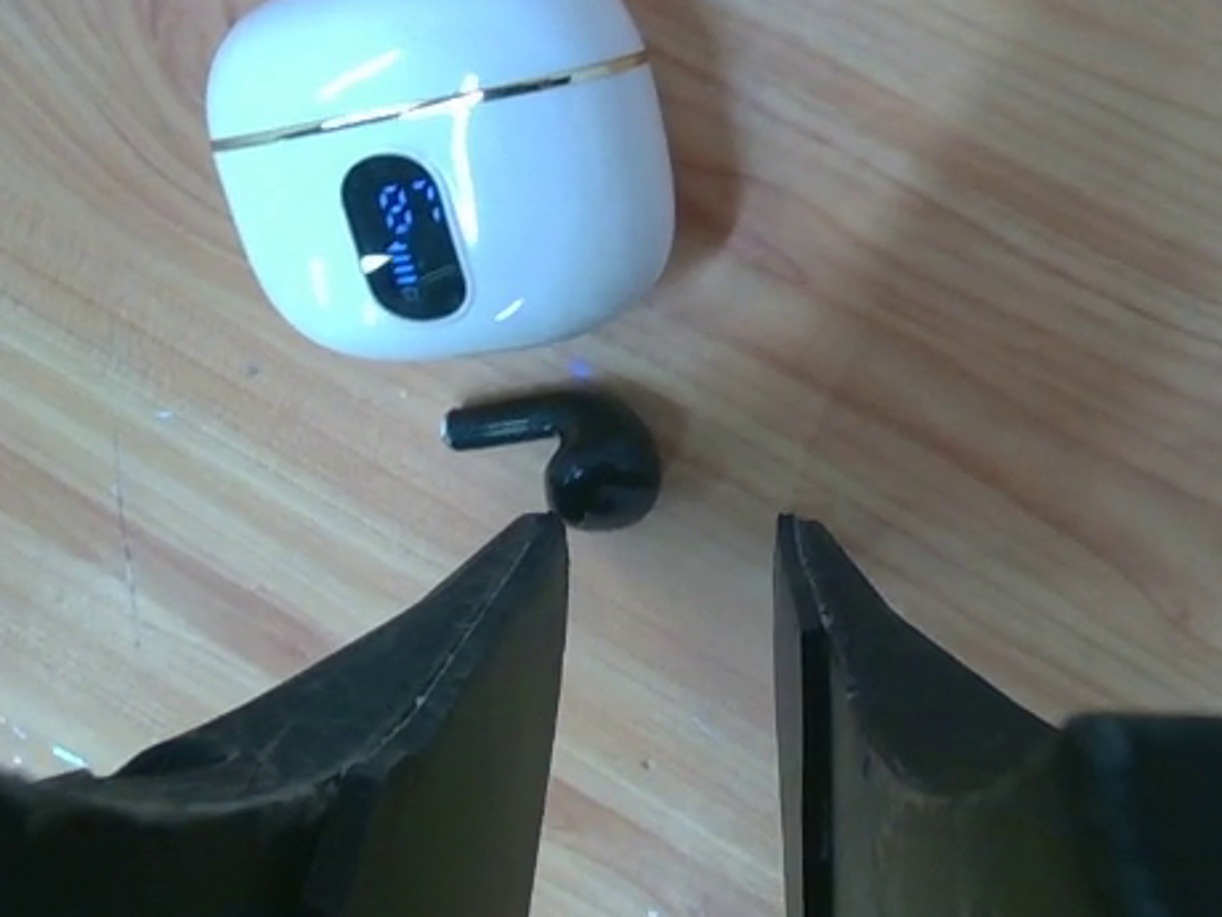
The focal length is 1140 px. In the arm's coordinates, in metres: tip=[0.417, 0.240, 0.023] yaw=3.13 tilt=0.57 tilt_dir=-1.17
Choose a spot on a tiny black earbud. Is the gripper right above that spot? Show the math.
Tiny black earbud: at (607, 471)
Where the gripper would land: (672, 517)
Error right in the image ≈ -0.005 m
Error up in the image ≈ 0.010 m
Image right, in the arm's axes = (cos(yaw), sin(yaw)) = (cos(3.13), sin(3.13)) = (-1.000, 0.012)
Image up, in the arm's axes = (-sin(yaw), cos(yaw)) = (-0.012, -1.000)
Move = error right × image right + error up × image up = -0.005 × (-1.000, 0.012) + 0.010 × (-0.012, -1.000) = (0.005, -0.010) m
New position = tip + move = (0.417, 0.240) + (0.005, -0.010) = (0.422, 0.230) m
Distance to move = √(0.005² + (-0.010)²) = 0.011 m
Lined up (within 0.02 m)? 0.011 < 0.02, so yes
